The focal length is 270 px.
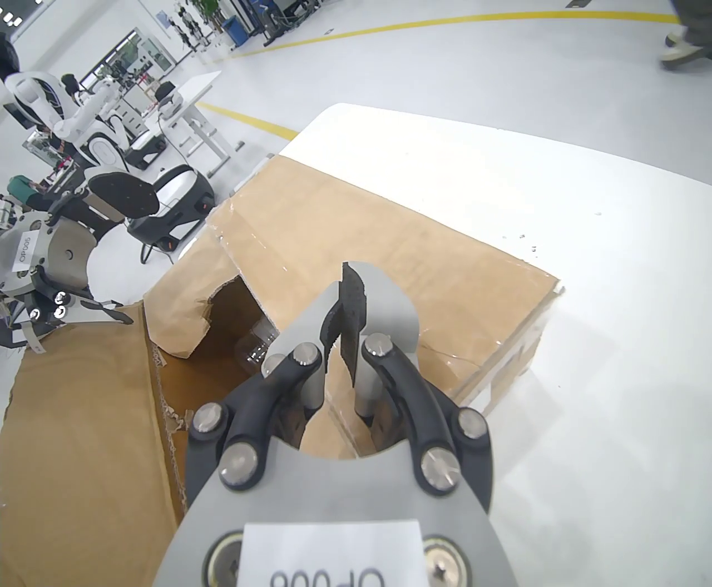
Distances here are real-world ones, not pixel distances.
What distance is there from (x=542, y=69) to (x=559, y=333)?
5.650ft

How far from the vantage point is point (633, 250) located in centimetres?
23.5

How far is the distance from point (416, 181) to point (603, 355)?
0.32 meters

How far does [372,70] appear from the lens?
2.04m

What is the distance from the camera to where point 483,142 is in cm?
38.2

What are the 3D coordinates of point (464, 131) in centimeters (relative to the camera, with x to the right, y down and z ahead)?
(18.8, -24.6, 41.1)

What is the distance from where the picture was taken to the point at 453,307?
12.8 centimetres

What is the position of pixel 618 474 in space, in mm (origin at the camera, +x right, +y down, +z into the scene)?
(205, 142, 176)

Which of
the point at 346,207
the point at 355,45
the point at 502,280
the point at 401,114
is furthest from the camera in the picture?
the point at 355,45

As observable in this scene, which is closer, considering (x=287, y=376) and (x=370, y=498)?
(x=370, y=498)

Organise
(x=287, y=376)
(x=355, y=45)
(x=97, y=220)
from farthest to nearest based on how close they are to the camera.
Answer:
(x=355, y=45), (x=97, y=220), (x=287, y=376)

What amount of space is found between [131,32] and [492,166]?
24.419ft

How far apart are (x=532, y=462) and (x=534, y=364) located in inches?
3.19

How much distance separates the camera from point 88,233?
0.23 m

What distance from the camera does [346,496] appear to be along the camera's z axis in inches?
2.17

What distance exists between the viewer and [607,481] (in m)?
0.18

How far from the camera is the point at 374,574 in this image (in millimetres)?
46

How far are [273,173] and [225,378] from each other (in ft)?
0.79

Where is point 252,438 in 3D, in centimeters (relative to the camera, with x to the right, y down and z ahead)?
(-2.2, 3.6, 6.2)

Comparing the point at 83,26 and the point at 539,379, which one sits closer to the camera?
the point at 539,379

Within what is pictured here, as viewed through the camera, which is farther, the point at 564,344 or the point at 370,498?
the point at 564,344

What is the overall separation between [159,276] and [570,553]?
243.9 centimetres

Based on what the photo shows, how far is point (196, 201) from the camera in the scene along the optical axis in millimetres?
1960
